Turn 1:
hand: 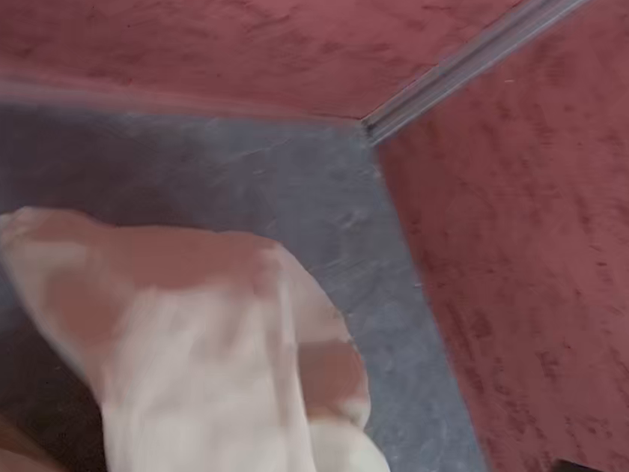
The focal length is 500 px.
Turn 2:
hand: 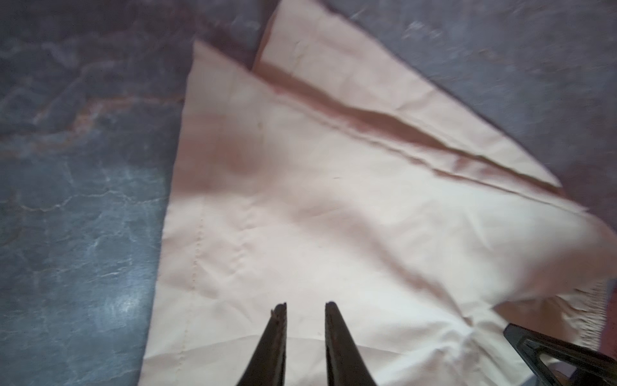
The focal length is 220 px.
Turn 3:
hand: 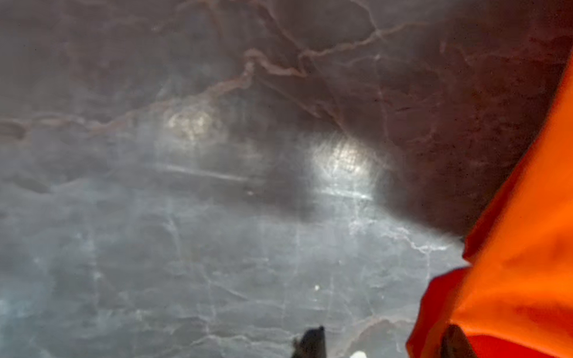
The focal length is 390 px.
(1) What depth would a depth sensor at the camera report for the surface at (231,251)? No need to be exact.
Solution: It's 0.13m away.
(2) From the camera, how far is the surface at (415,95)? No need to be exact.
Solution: 0.10m or so.
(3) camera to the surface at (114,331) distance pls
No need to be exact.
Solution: Around 0.15m.
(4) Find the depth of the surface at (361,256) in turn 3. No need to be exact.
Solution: About 0.13m from the camera.
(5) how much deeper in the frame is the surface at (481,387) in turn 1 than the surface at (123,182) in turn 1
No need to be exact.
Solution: The surface at (481,387) in turn 1 is farther by 0.31m.
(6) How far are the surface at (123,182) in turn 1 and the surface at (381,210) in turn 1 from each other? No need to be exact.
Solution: Looks like 0.39m.
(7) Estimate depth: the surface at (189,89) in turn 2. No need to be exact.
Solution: The camera is 0.13m from the surface at (189,89) in turn 2.
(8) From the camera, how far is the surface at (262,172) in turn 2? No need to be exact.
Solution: Roughly 0.15m.
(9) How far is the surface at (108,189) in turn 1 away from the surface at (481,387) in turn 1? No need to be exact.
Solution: Looks like 0.61m.
